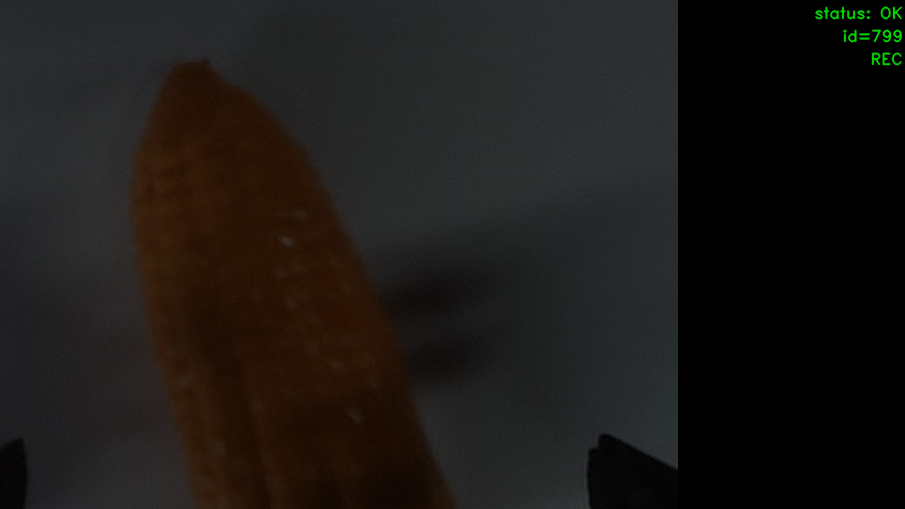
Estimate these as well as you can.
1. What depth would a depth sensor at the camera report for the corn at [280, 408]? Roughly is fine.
In camera coordinates, the corn at [280, 408] has a depth of 5 inches.
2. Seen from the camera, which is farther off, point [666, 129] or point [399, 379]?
Comparing how far point [666, 129] and point [399, 379] are from the camera, the farther is point [666, 129].
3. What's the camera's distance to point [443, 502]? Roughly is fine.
The distance from the camera to point [443, 502] is 5 inches.
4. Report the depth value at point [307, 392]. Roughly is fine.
The estimated depth of point [307, 392] from the camera is 5 inches.
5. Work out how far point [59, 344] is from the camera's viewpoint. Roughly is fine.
The image puts point [59, 344] at a depth of 7 inches.
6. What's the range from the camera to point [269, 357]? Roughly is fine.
In camera coordinates, point [269, 357] has a depth of 5 inches.
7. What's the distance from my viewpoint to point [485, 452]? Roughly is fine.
Along the camera's viewing axis, point [485, 452] is 7 inches out.
